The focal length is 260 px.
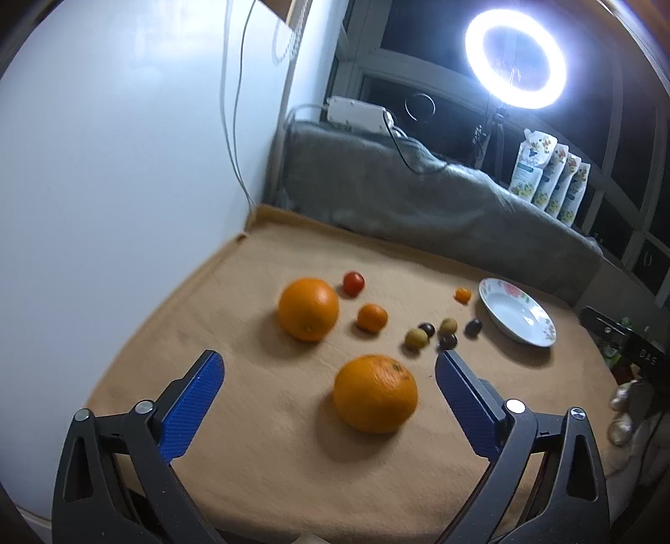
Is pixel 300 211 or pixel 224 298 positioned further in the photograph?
pixel 300 211

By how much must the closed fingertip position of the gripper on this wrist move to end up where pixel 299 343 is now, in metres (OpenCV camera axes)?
(-0.031, 0.032, 0.127)

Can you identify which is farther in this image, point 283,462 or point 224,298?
point 224,298

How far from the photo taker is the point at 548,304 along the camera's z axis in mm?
440

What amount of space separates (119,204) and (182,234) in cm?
10.5

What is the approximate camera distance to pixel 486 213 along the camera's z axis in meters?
0.404

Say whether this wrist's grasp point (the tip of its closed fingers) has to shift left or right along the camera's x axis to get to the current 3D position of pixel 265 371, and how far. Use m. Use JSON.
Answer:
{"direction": "left", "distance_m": 0.058}

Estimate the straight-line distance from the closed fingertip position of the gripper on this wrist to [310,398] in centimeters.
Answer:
10.5

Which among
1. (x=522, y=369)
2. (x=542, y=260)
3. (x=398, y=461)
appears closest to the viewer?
(x=398, y=461)

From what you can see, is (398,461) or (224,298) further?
(224,298)

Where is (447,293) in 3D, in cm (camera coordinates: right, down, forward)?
(19.6, 2.5, 40.1)

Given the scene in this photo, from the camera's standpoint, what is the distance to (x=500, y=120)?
1.344ft

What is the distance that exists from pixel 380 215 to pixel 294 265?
183 millimetres

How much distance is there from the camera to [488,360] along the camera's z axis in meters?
0.282

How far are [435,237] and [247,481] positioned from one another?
1.484ft

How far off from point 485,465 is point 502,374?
13.9cm

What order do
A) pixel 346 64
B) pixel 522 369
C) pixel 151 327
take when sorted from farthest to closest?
pixel 346 64, pixel 522 369, pixel 151 327

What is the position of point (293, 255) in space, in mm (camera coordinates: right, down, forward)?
(-57, -36, 399)

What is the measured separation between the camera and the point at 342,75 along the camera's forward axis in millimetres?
843

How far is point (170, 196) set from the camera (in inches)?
8.26

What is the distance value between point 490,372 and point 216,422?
30.9 centimetres

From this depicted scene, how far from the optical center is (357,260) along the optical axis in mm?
425

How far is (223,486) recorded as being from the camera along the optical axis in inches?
4.86

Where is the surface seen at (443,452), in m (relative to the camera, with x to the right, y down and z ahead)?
(0.101, 0.155, 0.174)

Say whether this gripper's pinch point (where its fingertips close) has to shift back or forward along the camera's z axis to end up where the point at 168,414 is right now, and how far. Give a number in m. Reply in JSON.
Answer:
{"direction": "back", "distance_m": 0.070}

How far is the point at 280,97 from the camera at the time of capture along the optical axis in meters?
0.365

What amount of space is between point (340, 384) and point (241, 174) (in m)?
0.319
